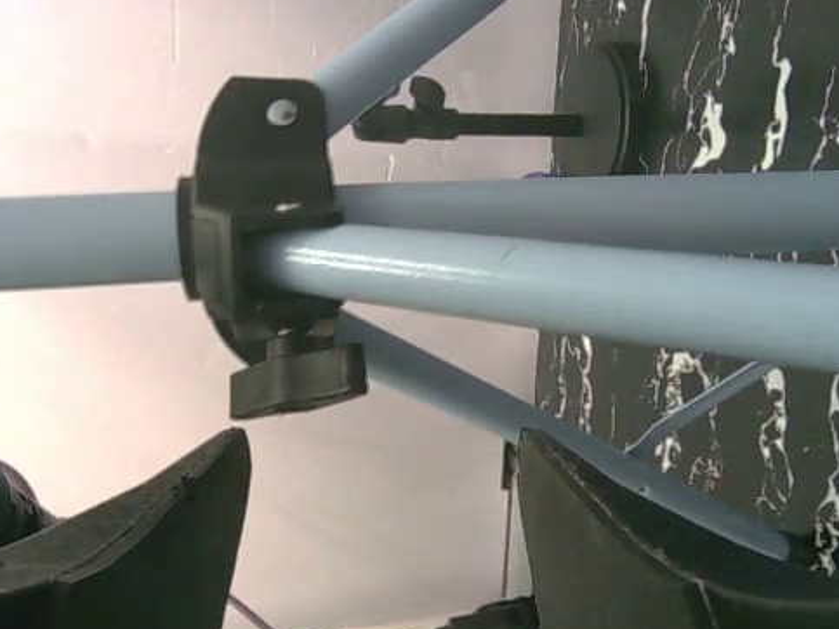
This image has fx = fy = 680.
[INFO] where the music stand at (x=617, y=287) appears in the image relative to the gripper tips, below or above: Above
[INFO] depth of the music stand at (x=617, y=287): 11.0 cm
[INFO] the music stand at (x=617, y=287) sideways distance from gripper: Right: 3.8 cm
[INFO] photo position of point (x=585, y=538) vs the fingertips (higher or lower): Lower
